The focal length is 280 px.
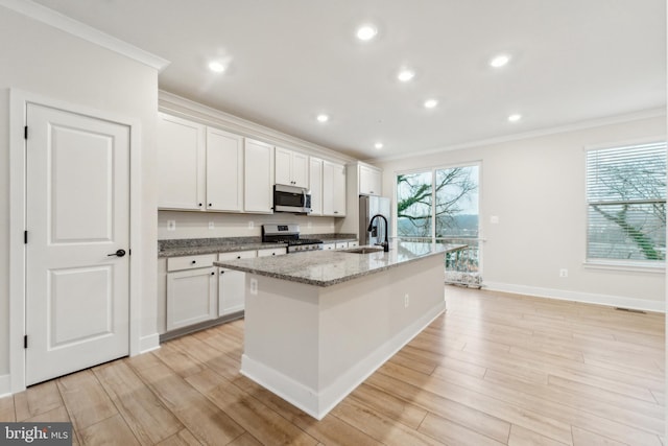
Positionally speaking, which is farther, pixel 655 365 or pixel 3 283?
pixel 655 365

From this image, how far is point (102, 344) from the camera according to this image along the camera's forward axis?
2201 millimetres

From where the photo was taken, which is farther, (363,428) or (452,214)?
(452,214)

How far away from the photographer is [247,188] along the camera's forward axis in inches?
145

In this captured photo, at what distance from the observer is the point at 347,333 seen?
73.0 inches

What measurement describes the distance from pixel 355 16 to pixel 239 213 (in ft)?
9.05

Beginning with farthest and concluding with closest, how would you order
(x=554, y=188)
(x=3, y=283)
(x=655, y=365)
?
(x=554, y=188) → (x=655, y=365) → (x=3, y=283)

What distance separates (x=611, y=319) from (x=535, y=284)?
1071 mm

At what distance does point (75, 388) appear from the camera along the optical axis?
190cm

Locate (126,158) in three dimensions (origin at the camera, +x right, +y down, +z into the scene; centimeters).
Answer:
(-173, -54, 232)

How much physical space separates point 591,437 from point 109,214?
137 inches

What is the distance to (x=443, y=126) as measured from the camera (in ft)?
13.6

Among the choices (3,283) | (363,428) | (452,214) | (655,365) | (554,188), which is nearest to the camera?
(363,428)

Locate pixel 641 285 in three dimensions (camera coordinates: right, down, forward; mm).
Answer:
(4044, 824, 3646)

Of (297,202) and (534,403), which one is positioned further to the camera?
(297,202)

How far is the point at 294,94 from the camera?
3.13 metres

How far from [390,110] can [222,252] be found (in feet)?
8.79

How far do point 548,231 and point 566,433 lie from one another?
360 centimetres

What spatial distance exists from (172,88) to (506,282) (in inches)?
214

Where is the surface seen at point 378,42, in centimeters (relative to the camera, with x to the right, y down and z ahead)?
(35, -144, 221)

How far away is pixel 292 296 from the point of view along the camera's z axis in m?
1.76

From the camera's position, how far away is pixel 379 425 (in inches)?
60.8

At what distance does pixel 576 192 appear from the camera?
405cm
